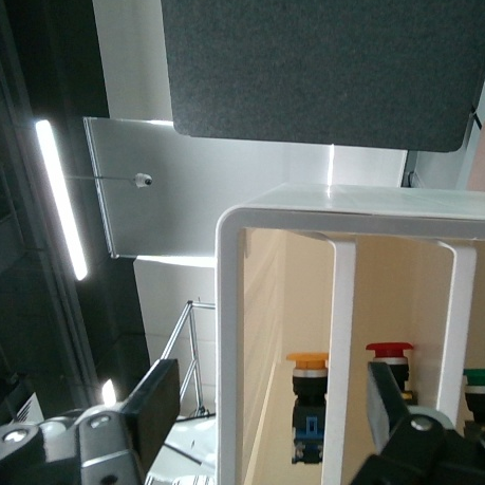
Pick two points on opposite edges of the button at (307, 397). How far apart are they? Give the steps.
Actual size ≈ 7.9 cm
Endpoints: (307, 353), (307, 463)
Size in pixels = 463 − 353 = 110 px
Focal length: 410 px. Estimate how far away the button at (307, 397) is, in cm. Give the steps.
Depth = focal length × actual size ÷ size in pixels = 410 × 7.9 ÷ 110 = 29.4 cm
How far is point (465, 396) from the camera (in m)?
0.312
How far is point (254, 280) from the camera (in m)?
0.290
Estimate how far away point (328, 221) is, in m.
0.218
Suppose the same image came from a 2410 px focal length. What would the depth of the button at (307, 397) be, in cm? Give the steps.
Depth = focal length × actual size ÷ size in pixels = 2410 × 7.9 ÷ 110 = 173.1 cm
